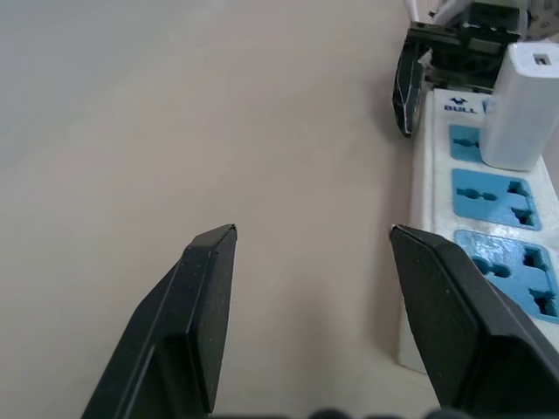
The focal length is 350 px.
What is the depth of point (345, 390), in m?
0.12
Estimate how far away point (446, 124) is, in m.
0.20
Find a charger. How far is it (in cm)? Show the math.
Pixel: (525, 105)
Endpoints: (511, 168), (536, 42)
Apparent span = sqrt((536 - 511)**2 + (168 - 42)**2) = 128 px
Physical span ~ 5.6 cm
Distance = focal length * physical span / apparent span = 350 * 5.6 / 128 = 15.3 cm
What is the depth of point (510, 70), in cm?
14.9
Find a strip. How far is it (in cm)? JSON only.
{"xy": [444, 196], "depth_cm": 15.9}
